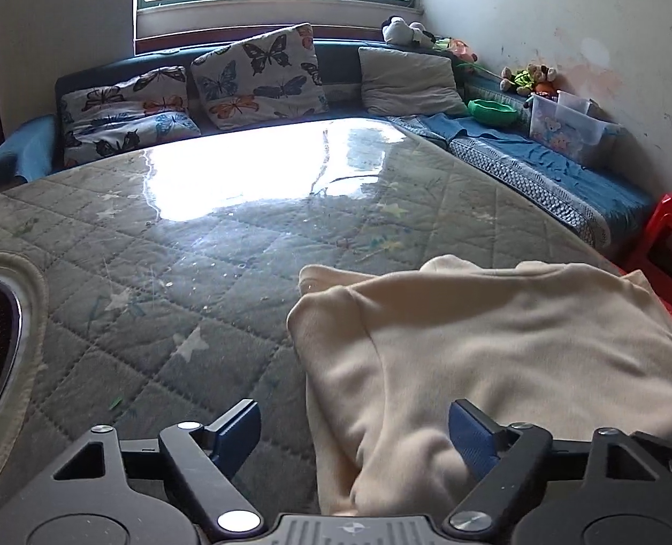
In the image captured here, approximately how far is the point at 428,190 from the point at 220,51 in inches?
65.96

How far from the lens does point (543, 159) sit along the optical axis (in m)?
1.535

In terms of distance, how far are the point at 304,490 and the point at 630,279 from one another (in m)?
0.291

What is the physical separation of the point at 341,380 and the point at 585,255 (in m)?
0.284

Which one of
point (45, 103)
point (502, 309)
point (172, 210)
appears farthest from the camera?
point (45, 103)

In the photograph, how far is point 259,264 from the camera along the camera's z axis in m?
0.277

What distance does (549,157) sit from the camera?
1.567m

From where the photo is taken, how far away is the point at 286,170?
1.366 ft

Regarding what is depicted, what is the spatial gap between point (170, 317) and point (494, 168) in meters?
1.513

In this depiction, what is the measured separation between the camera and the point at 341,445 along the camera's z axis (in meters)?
0.143

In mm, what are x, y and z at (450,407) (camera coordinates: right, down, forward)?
(42, 50, 137)

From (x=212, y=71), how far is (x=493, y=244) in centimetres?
175.6

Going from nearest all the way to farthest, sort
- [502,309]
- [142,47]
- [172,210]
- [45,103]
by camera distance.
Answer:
[502,309] < [172,210] < [45,103] < [142,47]

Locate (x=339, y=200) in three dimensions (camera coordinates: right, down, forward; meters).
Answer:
(0.003, -0.066, 0.361)

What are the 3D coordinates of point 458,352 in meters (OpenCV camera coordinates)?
(0.059, 0.038, 0.183)

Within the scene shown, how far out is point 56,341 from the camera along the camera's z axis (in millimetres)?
207

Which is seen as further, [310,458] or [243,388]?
[243,388]

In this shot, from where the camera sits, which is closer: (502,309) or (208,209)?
(502,309)

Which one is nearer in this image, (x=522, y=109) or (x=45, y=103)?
(x=45, y=103)

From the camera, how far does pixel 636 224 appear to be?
1.228 meters

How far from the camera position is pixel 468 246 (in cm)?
31.2

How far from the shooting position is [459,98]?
2018 mm

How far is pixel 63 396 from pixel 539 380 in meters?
0.251
